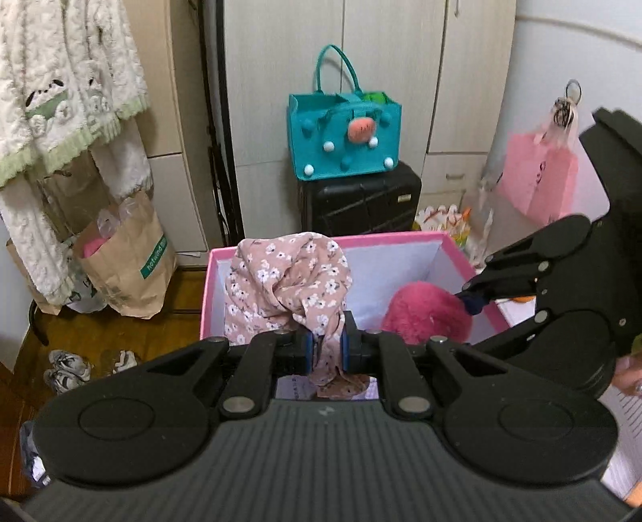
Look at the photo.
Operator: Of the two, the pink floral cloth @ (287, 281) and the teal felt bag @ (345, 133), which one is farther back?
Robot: the teal felt bag
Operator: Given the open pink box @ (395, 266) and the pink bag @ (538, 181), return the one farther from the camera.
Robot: the pink bag
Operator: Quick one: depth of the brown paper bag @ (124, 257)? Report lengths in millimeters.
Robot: approximately 735 millimetres
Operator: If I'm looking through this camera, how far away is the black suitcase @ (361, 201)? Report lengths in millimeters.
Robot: approximately 821 millimetres
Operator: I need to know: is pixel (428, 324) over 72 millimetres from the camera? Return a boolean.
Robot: true
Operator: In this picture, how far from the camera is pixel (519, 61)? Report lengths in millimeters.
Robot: approximately 814 millimetres
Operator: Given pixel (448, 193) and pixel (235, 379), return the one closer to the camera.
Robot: pixel (235, 379)
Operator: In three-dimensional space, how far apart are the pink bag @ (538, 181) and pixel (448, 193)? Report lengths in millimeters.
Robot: approximately 443 millimetres
